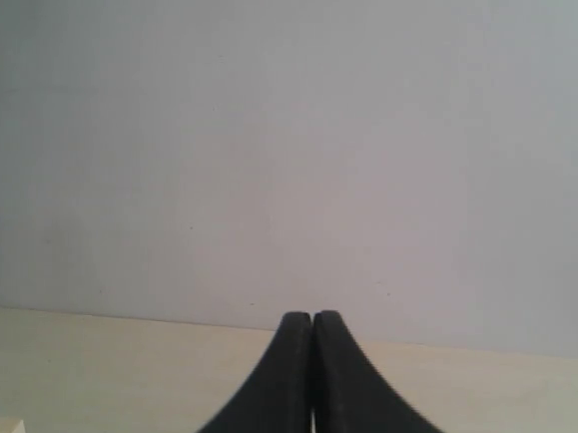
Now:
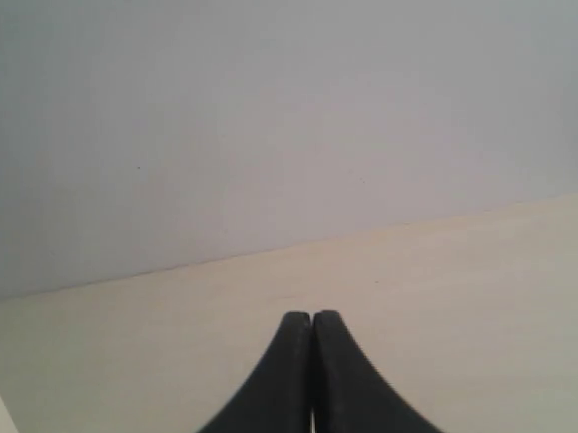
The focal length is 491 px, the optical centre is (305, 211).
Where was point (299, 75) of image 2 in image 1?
[353, 190]
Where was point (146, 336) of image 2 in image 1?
[156, 394]
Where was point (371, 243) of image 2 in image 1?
[381, 356]
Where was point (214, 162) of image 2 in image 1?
[258, 243]
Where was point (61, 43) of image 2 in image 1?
[156, 116]
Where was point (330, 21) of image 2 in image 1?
[392, 153]
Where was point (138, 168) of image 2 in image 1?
[190, 232]
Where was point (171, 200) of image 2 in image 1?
[211, 265]
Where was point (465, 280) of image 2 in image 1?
[458, 428]
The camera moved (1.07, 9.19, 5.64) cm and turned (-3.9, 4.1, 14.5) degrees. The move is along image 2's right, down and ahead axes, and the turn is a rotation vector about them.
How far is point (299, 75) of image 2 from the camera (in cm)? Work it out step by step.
In image 1: (353, 190)
Lens distortion: small
Without the rotation = (353, 190) rotated by (3.9, -4.1, -14.5) degrees = (307, 150)
Shift in y = 150 - 75 = 75 px
Pixels from centre = 150 - 211 = -61 px
Depth = (focal length * move down - pixels from centre * move ahead) / shift = (491 * 9.19 - (-61) * 5.64) / 75 = (4512.29 - (-344.04)) / 75 = 4856.33 / 75 = 64.8 cm
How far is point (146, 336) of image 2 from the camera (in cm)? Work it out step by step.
In image 1: (156, 394)
Lens distortion: small
Without the rotation = (156, 394) rotated by (3.9, -4.1, -14.5) degrees = (168, 396)
Shift in y = 396 - 336 = 60 px
Pixels from centre = 396 - 211 = 185 px
Depth = (focal length * move down - pixels from centre * move ahead) / shift = (491 * 9.19 - 185 * 5.64) / 60 = (4512.29 - 1043.4) / 60 = 3468.89 / 60 = 57.8 cm
